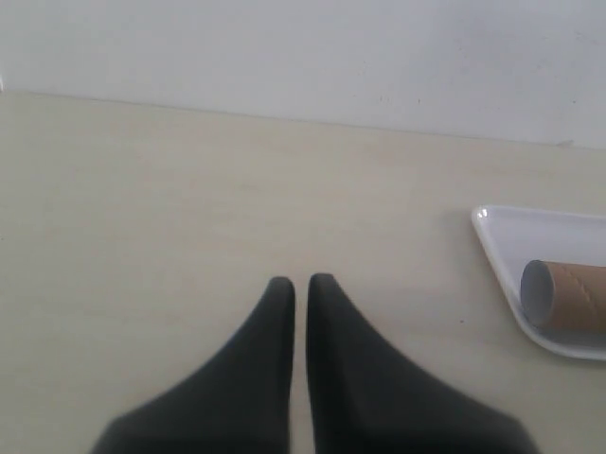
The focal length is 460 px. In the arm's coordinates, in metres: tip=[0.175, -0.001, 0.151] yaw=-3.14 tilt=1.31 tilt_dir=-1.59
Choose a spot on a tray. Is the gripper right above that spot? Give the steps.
Tray: pixel (502, 245)
Going straight down, the gripper lands: below the picture
Error right in the picture ≈ 0.212 m
Error up in the picture ≈ 0.271 m
Picture right, in the arm's axes = (cos(yaw), sin(yaw)) = (cos(-3.14), sin(-3.14)) = (-1.000, -0.002)
Picture up, in the arm's axes = (-sin(yaw), cos(yaw)) = (0.002, -1.000)
Move = error right × picture right + error up × picture up = 0.212 × (-1.000, -0.002) + 0.271 × (0.002, -1.000) = (-0.211, -0.271) m
New position = tip + move = (0.175, -0.001) + (-0.211, -0.271) = (-0.036, -0.272) m
Length of the move = √((-0.211)² + (-0.271)²) = 0.343 m
Lined up (within 0.02 m)? 0.343 ≥ 0.02, so no
